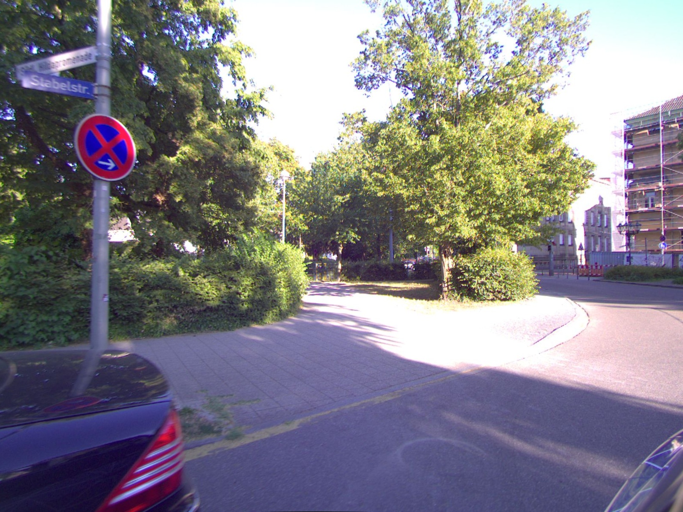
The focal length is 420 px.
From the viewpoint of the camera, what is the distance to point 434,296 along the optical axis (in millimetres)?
15539

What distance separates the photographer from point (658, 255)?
35673 mm

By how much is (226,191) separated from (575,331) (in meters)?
9.28

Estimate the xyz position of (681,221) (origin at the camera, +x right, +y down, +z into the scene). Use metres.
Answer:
(32.64, -3.25, 42.80)

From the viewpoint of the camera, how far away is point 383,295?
16467mm

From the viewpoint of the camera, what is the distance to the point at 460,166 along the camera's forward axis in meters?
11.8

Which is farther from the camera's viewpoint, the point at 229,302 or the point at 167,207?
the point at 167,207

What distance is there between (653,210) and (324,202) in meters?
37.6

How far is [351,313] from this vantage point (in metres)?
11.6

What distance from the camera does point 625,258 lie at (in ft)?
127

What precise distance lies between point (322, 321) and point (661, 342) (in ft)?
21.3

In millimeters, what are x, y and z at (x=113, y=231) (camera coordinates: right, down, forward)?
(-6551, -691, 11820)

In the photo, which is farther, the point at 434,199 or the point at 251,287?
the point at 434,199

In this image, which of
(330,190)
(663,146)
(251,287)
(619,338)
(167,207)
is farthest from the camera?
(663,146)

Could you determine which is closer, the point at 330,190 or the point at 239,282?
the point at 239,282

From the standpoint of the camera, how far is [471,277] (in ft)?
45.6

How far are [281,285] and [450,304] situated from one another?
232 inches

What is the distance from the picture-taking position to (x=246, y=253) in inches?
389

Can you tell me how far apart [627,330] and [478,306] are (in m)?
4.02

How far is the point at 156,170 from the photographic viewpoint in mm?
10710

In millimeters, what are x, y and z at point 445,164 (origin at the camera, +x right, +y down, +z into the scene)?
(2769, -2372, 11527)

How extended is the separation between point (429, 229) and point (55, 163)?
14.1 meters

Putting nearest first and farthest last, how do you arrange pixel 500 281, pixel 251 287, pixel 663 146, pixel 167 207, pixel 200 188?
pixel 251 287
pixel 167 207
pixel 200 188
pixel 500 281
pixel 663 146
